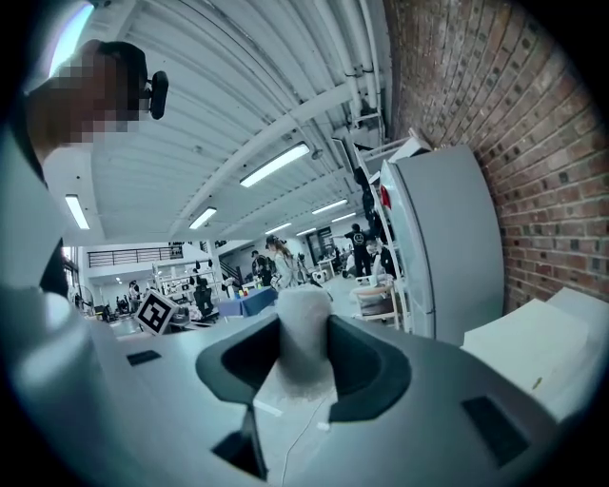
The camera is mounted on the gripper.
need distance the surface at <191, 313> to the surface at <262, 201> 3.26 m
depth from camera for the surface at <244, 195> 3.18 m
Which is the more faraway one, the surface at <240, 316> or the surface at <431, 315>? the surface at <240, 316>
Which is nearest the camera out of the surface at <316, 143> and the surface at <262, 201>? the surface at <316, 143>
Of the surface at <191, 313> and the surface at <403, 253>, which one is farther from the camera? the surface at <191, 313>
